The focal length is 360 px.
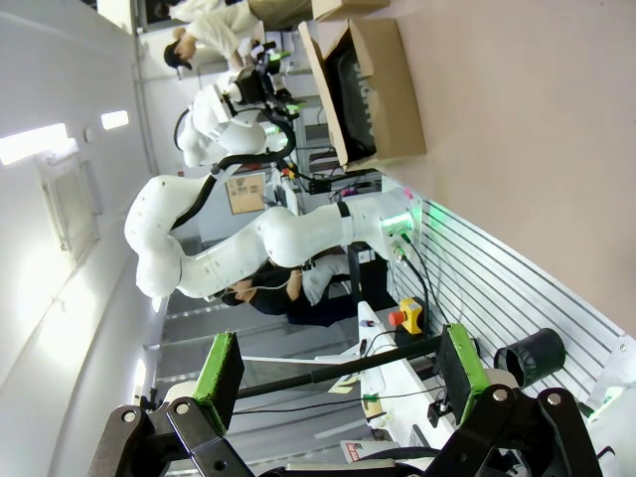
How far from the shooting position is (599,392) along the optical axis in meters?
0.38

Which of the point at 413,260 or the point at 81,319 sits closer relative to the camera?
the point at 413,260

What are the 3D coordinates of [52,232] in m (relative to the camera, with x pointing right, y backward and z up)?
(-1.940, -2.150, 0.097)

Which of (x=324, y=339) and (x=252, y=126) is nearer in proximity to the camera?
(x=252, y=126)

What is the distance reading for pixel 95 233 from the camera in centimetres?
287.6

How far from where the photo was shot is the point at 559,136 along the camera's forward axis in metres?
0.29

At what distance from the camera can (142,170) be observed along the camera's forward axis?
15.770ft

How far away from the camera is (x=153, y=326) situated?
4.09 meters

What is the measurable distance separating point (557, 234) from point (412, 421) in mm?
773

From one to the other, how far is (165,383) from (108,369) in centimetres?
91.2

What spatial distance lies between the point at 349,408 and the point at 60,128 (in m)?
3.56

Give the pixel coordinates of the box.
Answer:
(393, 94)

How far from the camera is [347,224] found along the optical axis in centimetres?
90.9

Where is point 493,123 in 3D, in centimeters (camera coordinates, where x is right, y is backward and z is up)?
(20.8, -38.0, 14.4)

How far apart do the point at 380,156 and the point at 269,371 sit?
0.64 meters

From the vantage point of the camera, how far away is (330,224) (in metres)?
0.90

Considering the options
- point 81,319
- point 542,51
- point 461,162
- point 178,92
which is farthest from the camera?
point 178,92

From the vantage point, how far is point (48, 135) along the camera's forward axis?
7.199ft
